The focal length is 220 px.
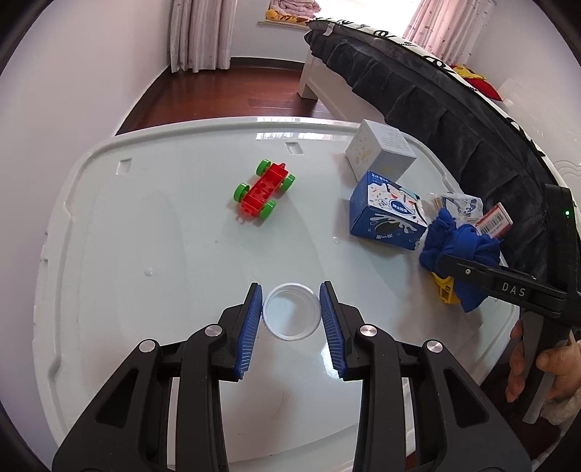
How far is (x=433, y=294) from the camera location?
20.5 cm

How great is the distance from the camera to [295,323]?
0.370ft

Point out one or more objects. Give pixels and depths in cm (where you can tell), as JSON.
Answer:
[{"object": "white table", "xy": [145, 225], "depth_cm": 17.9}, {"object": "white wall", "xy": [54, 90]}, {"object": "dark-covered bed", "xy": [454, 109], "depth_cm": 33.8}, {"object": "clear plastic lid", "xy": [292, 316]}]

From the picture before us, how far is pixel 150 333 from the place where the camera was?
0.132m

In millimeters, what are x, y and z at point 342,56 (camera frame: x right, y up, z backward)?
(192, 704, -647)

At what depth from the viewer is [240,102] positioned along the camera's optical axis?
101.6cm

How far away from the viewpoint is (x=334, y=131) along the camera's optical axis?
13.01 inches

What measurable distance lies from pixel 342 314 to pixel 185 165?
0.234 meters

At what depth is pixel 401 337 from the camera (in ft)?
0.564

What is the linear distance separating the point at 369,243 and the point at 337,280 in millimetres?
60

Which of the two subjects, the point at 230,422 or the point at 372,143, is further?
the point at 372,143

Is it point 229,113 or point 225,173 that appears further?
point 229,113

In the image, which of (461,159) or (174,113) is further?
(174,113)

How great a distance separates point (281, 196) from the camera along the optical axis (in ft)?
0.764

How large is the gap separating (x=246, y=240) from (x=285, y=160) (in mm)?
124

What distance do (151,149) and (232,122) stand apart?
11.7 centimetres

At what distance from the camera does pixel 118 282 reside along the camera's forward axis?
14.4cm

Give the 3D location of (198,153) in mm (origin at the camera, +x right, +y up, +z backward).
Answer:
(-116, 102, -242)
